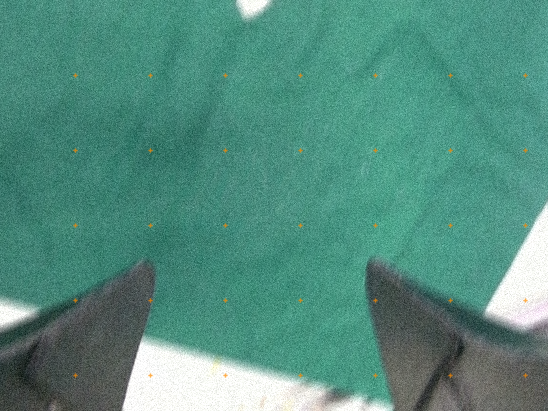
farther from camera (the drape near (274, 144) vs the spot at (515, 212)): The spot at (515, 212).
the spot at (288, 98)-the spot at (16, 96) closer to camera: The spot at (16, 96).
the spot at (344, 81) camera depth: 27.2 centimeters.
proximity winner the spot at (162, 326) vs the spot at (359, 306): The spot at (162, 326).
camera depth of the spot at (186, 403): 28.6 centimeters.
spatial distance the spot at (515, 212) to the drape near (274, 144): 31.9 centimeters.
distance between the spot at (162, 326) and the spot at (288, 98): 18.1 centimeters.
